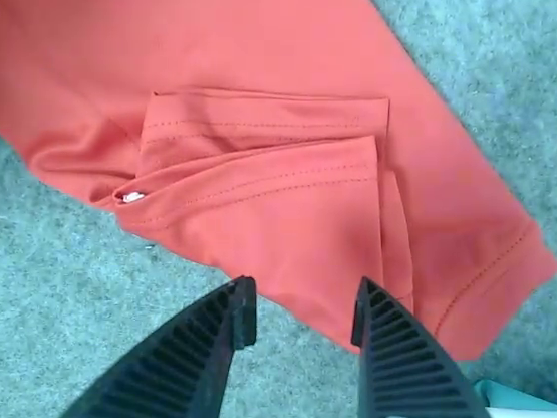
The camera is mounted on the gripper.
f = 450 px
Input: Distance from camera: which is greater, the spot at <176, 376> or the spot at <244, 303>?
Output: the spot at <244, 303>
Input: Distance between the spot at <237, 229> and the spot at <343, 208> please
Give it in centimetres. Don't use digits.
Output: five centimetres
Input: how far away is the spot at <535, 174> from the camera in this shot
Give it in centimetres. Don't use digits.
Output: twenty-two centimetres
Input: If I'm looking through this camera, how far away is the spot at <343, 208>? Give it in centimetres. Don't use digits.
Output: twenty centimetres
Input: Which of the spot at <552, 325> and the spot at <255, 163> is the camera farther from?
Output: the spot at <552, 325>
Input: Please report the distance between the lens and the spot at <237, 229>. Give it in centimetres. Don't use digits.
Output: twenty centimetres
